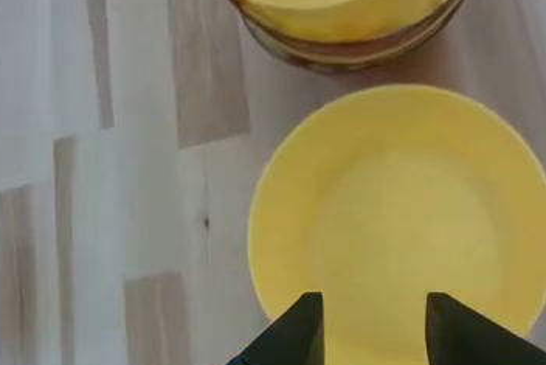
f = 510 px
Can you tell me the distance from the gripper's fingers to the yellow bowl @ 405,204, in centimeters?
roughly 13.7 centimeters
